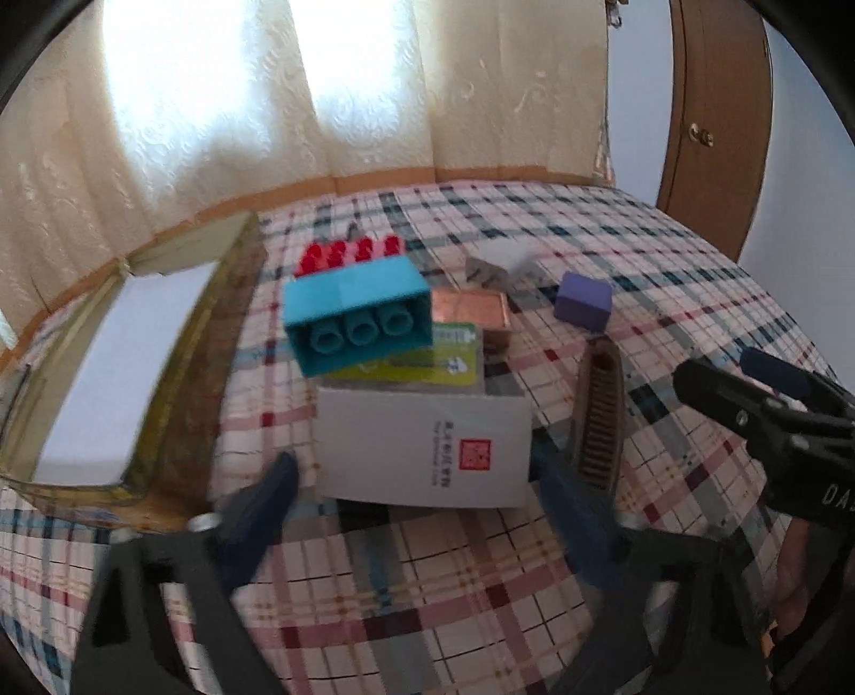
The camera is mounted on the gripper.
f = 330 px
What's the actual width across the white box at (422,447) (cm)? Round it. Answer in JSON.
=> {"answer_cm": 4}
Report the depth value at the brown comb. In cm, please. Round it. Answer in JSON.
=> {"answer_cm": 14}
